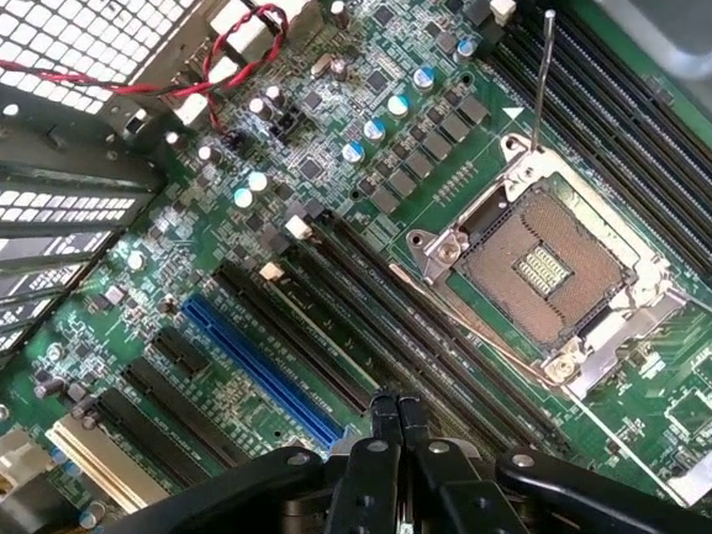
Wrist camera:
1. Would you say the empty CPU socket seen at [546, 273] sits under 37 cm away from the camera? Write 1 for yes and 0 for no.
1
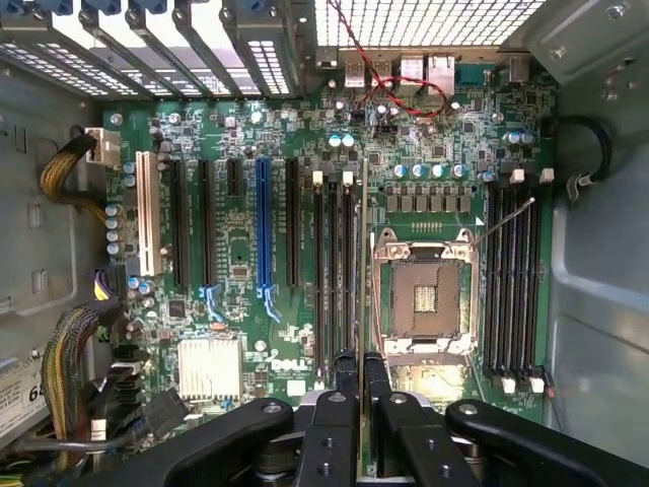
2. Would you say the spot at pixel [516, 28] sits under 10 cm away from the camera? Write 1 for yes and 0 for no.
0
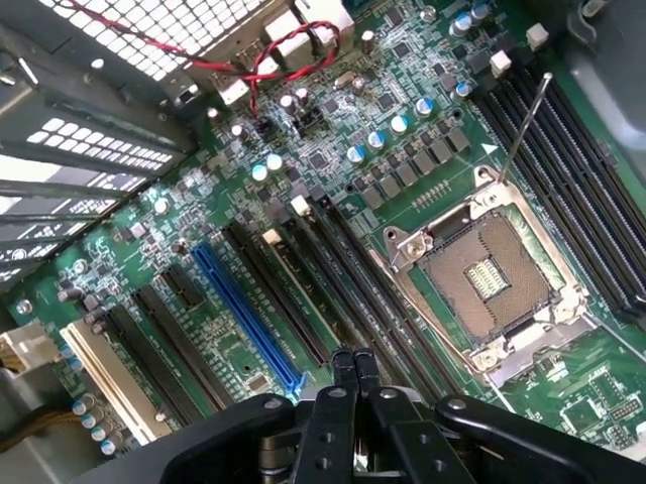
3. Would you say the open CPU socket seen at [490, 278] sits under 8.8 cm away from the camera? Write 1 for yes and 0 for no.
0
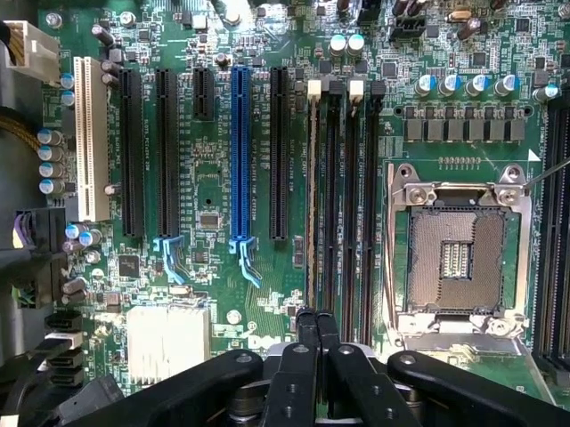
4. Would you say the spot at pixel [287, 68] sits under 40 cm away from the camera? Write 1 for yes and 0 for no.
1
